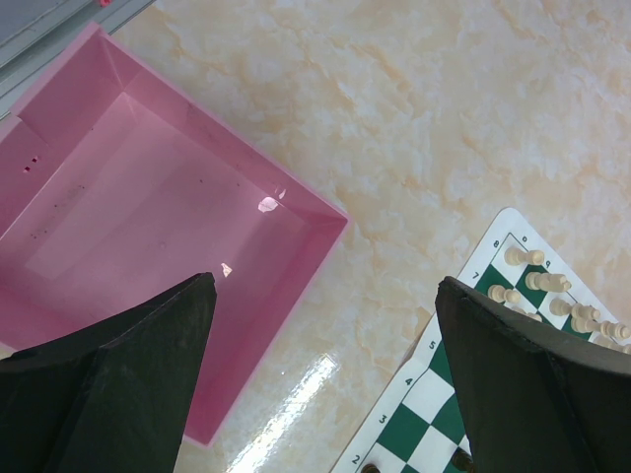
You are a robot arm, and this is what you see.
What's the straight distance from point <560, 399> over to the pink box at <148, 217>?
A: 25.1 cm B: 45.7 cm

A

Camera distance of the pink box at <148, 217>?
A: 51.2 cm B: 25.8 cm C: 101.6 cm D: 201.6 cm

B

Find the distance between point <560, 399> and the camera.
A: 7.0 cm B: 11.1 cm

A

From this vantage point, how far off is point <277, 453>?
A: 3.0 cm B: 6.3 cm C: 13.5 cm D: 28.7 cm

D

